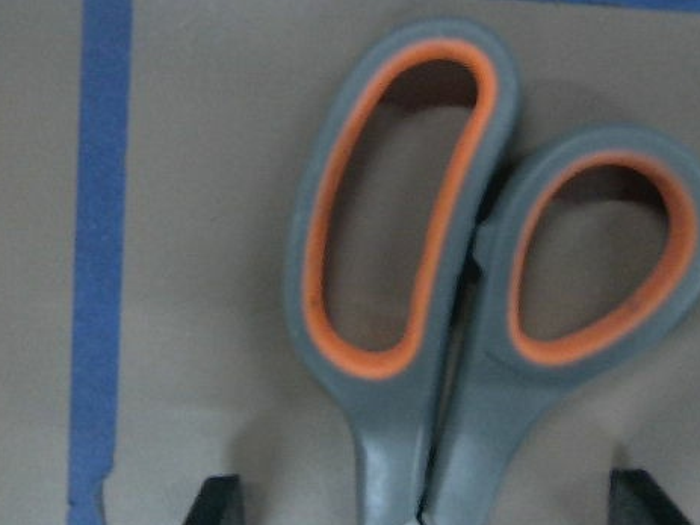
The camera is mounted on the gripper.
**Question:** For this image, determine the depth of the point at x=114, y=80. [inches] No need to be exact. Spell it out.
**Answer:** six inches

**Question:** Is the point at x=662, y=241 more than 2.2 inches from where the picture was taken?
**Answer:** yes

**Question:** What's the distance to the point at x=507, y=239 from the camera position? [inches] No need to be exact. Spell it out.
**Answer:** five inches

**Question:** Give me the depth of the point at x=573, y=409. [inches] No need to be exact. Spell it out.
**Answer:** six inches

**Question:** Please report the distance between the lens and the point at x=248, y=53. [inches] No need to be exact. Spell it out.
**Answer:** five inches

